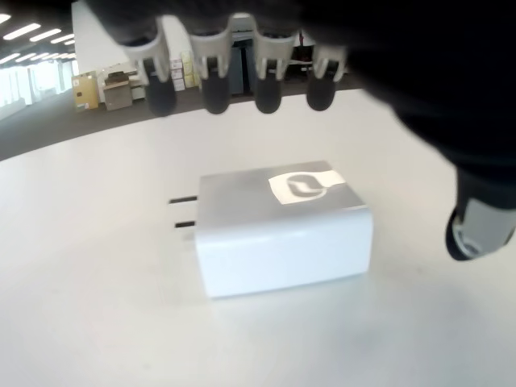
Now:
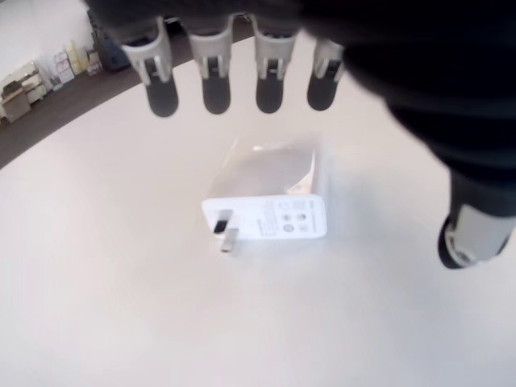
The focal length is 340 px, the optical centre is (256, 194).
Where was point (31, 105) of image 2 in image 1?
[133, 100]
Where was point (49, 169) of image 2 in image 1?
[64, 168]
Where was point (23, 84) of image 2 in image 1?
[130, 78]
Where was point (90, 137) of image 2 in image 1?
[121, 148]
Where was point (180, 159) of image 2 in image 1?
[174, 210]
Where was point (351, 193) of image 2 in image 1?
[368, 366]
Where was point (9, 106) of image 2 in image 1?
[110, 94]
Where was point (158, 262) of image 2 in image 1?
[52, 338]
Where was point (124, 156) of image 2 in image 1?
[127, 183]
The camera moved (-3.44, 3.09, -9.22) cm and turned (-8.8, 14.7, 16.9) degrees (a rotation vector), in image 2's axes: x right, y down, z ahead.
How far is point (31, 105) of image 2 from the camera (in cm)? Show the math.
Match in image 1: (133, 100)
Lens distortion: too large to triangulate
Depth ≈ 419.2 cm
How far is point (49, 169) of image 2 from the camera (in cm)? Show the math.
Match in image 1: (64, 168)
Lens distortion: too large to triangulate
Depth ≈ 33.7 cm
